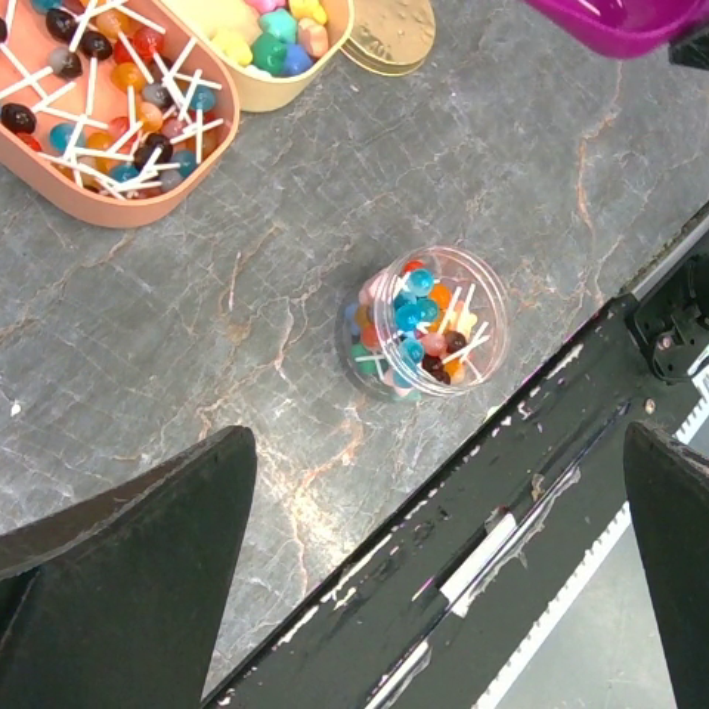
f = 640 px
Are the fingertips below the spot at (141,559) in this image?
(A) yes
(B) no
B
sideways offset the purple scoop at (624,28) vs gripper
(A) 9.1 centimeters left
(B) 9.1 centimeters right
B
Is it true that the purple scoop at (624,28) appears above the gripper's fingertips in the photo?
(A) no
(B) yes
B
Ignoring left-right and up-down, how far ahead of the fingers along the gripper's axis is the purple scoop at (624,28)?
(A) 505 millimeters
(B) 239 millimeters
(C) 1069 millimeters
B
